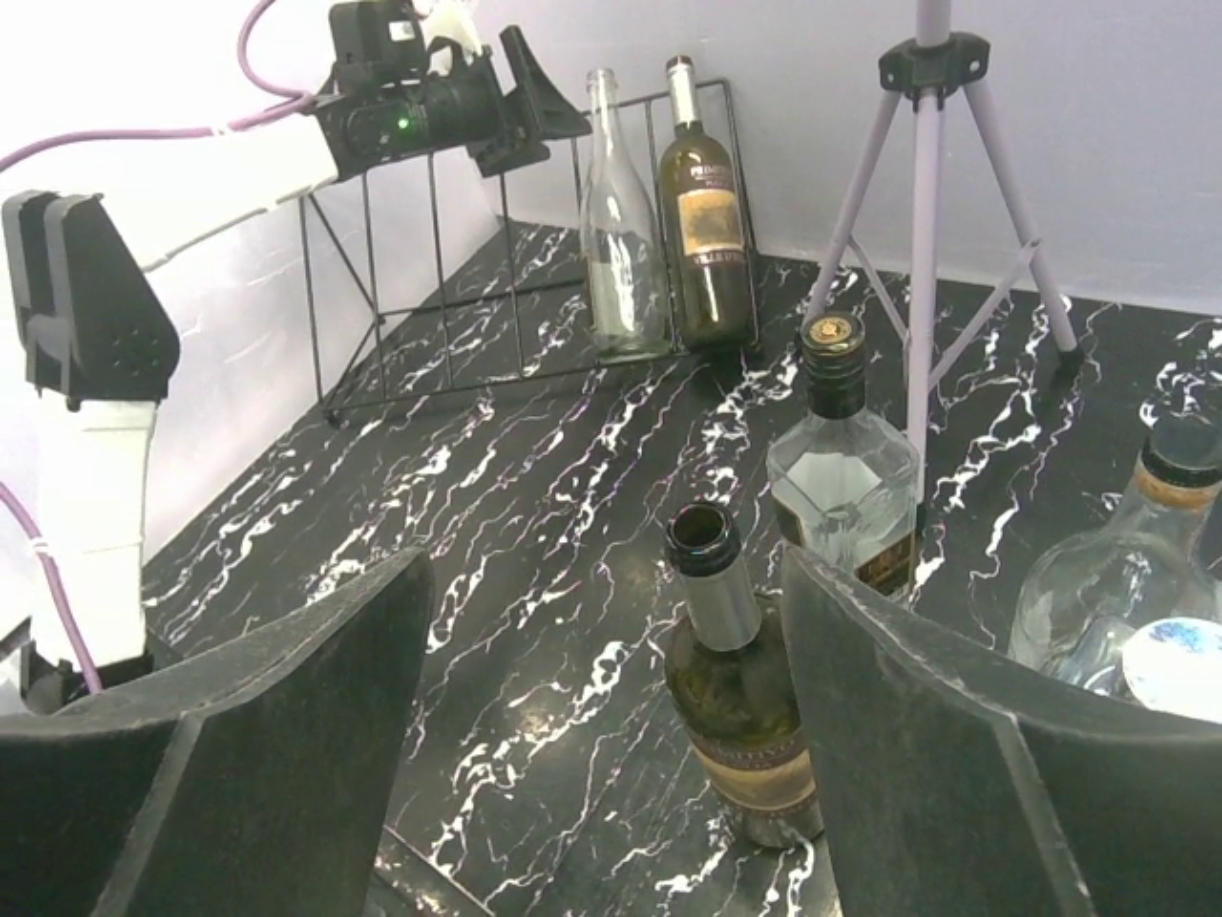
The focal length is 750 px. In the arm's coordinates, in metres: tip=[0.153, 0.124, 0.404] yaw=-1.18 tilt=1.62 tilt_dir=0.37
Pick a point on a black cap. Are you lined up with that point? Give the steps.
Black cap: pixel (1180, 453)
Going straight down, the gripper lands: below the image
Gap right in the image ≈ 0.190 m
Gap up in the image ≈ 0.110 m
Image right, in the arm's axes = (cos(yaw), sin(yaw)) = (cos(-1.18), sin(-1.18)) = (0.381, -0.925)
Image up, in the arm's axes = (-sin(yaw), cos(yaw)) = (0.925, 0.381)
Move = gap right × image right + gap up × image up = 0.190 × (0.381, -0.925) + 0.110 × (0.925, 0.381) = (0.174, -0.134) m
New position = tip + move = (0.153, 0.124) + (0.174, -0.134) = (0.327, -0.010) m
Length of the move = √(0.174² + (-0.134)²) = 0.220 m
Lined up (within 0.02 m)? 0.220 ≥ 0.02, so no
